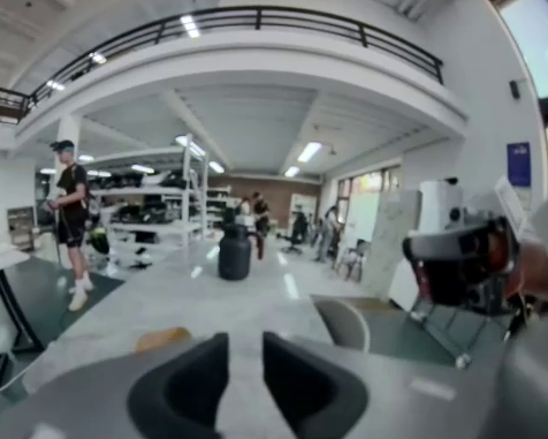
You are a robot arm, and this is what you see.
Q: 4 m: is the surface at (298,99) farther than that from the camera?
A: No
Q: The dark jug at pixel (234,255) to the surface at (298,99), how far? Tell me briefly.
A: They're about 2.61 m apart.
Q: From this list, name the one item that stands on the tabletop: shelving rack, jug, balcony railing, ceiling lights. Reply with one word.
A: Jug
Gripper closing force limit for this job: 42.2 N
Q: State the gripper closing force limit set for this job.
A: The gripper closing force limit is 42.2 N.
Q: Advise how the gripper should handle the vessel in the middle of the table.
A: Approach it slowly, grip it firmly around its body and keep it upright while lifting.
Q: In this photo, does the surface at (180,308) lie less than 0.2 m from the point the shot was taken from?
A: No
Q: Checking: how far is the dark jug at pixel (234,255) from my camera right now? Tell me briefly.
A: 0.61 m.
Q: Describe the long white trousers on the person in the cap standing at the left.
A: They're wearing dark shorts, not long white trousers.
